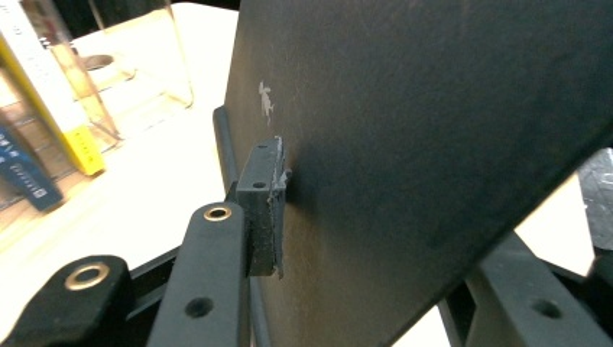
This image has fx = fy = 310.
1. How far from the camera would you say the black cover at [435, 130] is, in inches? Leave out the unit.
1.9
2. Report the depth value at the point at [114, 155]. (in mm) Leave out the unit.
256
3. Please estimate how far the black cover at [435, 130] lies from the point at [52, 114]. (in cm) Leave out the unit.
23.2
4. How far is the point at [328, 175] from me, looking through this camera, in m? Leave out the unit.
0.082
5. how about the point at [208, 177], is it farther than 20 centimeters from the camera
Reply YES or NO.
YES
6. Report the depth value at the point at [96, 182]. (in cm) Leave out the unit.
23.4
